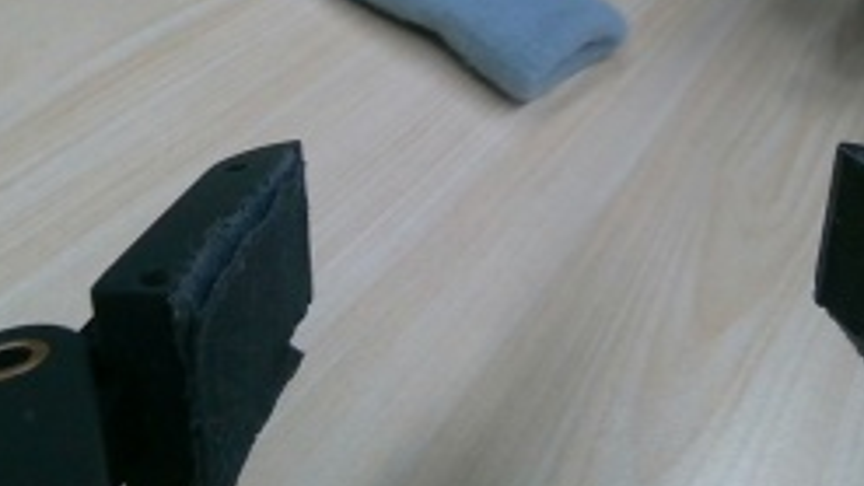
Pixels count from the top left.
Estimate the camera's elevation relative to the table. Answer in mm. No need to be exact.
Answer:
Roughly 142 mm.
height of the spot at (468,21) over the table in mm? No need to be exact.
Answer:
Roughly 16 mm.
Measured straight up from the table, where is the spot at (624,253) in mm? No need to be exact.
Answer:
Roughly 0 mm.
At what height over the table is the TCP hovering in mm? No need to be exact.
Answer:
Roughly 61 mm.
